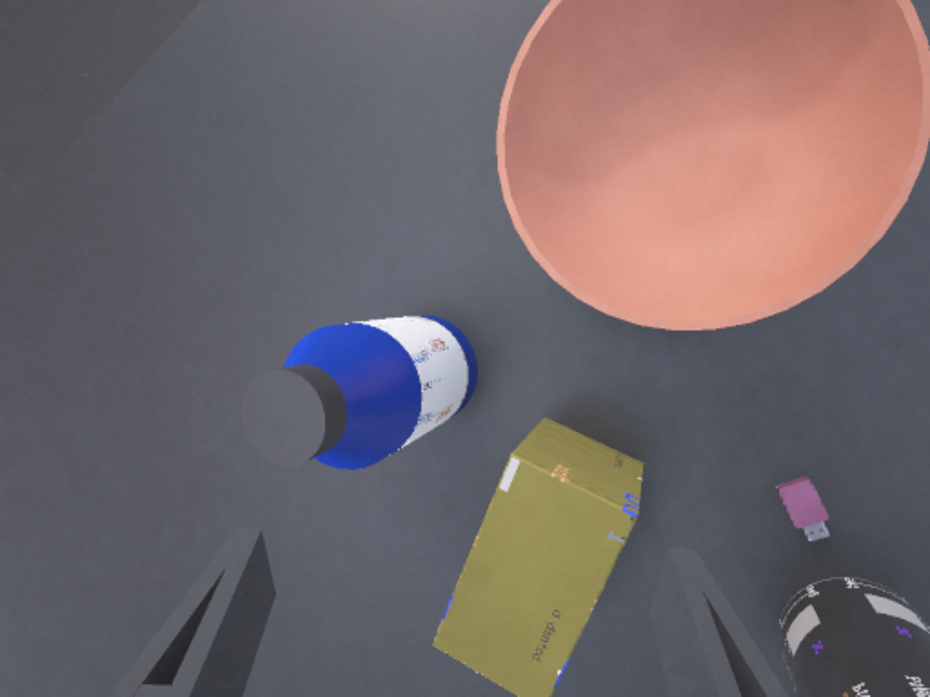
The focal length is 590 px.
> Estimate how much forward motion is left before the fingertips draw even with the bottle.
0.087 meters
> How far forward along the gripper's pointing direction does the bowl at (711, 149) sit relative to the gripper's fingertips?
0.179 meters
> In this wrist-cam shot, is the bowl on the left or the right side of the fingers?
right
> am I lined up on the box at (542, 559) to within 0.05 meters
no
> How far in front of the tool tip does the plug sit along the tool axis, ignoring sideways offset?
0.105 meters
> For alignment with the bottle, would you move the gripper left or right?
left
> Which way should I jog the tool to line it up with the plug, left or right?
right
